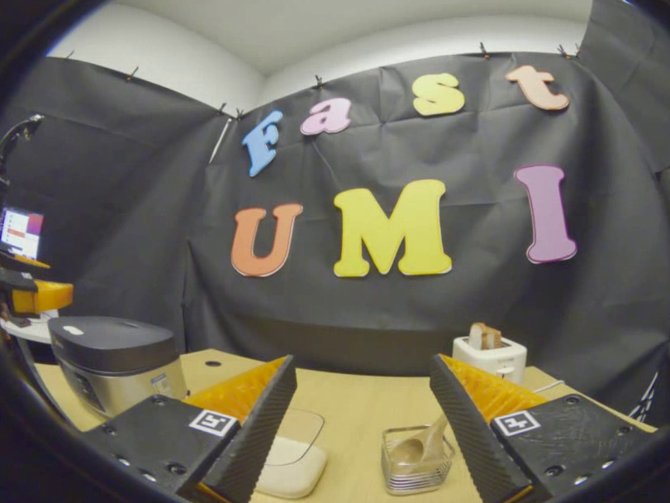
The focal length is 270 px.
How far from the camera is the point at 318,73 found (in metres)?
1.79

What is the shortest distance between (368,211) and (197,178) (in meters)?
1.04

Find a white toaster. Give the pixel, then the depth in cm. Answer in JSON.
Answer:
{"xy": [493, 356], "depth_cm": 40.6}

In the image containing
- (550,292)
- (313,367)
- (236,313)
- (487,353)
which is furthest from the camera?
(236,313)

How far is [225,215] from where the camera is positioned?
3.922 feet

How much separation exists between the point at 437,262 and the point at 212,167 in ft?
4.31

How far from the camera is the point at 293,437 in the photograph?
0.37 metres

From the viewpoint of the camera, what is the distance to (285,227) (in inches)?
39.50

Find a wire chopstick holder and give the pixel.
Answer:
(417, 463)

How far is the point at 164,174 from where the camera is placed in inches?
45.62

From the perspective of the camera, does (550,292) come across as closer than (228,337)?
Yes

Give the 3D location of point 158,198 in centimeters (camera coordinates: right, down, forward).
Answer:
(-89.4, -30.3, 112.8)

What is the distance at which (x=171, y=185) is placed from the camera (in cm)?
118.8

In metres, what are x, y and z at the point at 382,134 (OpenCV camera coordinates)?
(0.164, -0.490, 0.905)

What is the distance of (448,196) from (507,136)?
322 millimetres

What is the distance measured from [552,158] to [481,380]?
0.83 metres

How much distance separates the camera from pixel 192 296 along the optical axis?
1148 mm

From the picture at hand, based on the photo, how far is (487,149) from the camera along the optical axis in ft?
2.27

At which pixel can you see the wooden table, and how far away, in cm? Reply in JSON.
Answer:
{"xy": [363, 409], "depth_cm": 49.6}

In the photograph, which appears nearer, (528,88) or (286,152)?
(528,88)
